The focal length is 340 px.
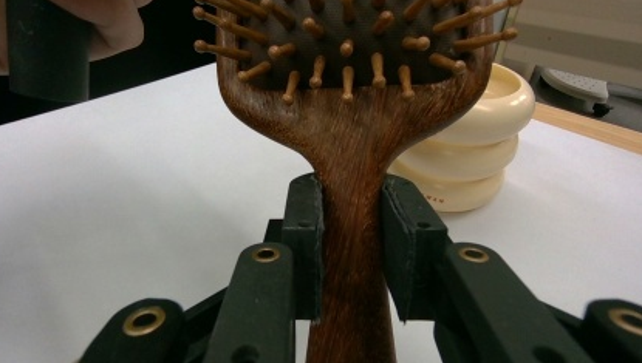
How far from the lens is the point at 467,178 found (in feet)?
0.818

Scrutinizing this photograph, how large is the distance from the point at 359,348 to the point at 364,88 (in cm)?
6.6

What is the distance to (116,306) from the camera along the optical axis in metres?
0.217

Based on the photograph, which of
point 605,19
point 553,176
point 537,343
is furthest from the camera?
point 605,19

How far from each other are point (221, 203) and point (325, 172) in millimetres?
220

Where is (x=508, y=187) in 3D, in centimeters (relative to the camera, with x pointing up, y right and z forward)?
(-0.6, 16.8, 30.2)

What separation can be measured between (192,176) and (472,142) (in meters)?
0.244

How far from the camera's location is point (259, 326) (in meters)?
0.051

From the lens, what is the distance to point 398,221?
7.8cm

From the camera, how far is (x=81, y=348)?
0.197 m

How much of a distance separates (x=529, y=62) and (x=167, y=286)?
4.958 feet

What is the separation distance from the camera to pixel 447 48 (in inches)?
3.41

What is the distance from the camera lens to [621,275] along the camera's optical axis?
9.05 inches

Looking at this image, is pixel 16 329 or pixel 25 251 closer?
pixel 16 329

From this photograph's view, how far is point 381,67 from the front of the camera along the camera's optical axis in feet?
0.276

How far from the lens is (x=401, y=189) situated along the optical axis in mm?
91

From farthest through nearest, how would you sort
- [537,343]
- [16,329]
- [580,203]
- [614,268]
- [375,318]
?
[580,203]
[614,268]
[16,329]
[375,318]
[537,343]

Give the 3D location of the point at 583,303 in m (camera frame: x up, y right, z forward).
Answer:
(-0.078, 0.168, 0.215)

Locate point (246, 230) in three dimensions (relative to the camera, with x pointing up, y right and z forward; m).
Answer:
(-0.039, -0.059, 0.267)

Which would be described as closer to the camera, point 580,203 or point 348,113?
point 348,113

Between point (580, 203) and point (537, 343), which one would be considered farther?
point (580, 203)

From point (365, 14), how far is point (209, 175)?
267 mm
